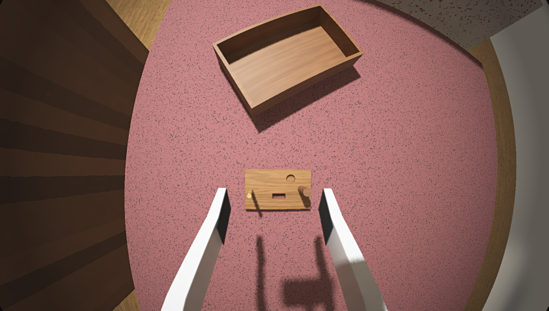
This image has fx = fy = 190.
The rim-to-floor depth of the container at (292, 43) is 37 mm.
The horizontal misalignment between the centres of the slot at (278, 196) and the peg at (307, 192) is 32 mm.
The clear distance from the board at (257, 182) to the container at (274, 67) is 72 mm.
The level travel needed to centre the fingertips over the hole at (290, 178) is 31 mm.
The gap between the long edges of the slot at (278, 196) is 7 mm.
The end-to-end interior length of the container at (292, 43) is 181 mm.
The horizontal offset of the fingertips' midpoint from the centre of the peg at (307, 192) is 44 mm.
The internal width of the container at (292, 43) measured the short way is 104 mm.
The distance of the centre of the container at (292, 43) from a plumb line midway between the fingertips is 195 mm.
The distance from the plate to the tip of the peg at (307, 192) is 34 mm.
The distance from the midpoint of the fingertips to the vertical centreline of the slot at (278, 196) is 19 mm.
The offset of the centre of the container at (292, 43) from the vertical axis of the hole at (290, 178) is 183 mm.
